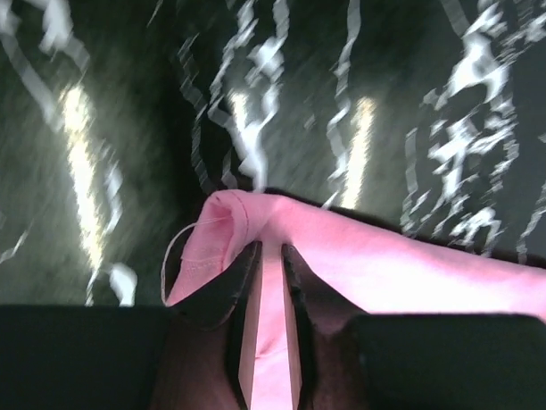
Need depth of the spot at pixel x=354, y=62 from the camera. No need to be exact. 13 cm
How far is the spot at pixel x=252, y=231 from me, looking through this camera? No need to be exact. 14 cm
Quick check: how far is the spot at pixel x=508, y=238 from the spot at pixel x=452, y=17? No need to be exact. 13 cm
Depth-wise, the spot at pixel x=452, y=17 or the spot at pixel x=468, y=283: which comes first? the spot at pixel x=452, y=17
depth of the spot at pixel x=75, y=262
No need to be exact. 14 cm
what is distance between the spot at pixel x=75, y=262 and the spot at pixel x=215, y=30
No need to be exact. 10 cm
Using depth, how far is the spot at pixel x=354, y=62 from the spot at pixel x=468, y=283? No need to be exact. 14 cm
